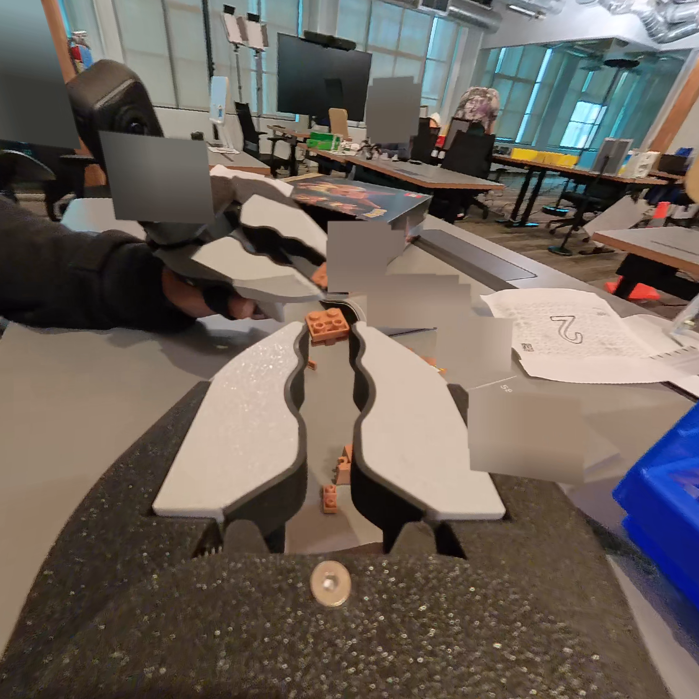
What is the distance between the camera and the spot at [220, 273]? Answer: About 8.2 in
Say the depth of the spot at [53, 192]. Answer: About 64.9 in
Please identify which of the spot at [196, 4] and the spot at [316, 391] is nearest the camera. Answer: The spot at [316, 391]
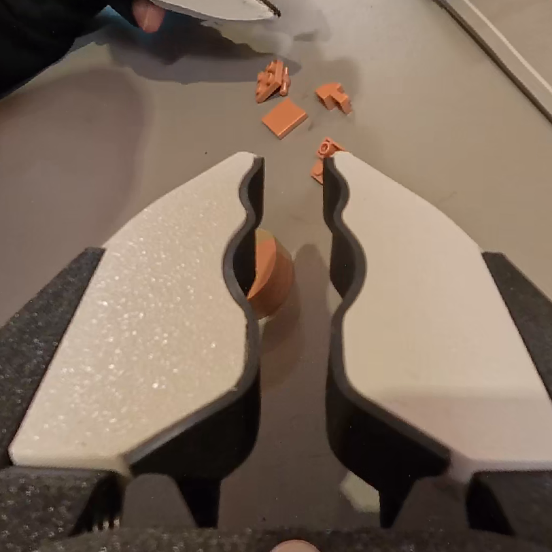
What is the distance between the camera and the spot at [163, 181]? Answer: About 9.8 in
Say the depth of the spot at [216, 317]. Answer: About 3.3 in
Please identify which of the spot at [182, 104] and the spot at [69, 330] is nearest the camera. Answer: The spot at [69, 330]
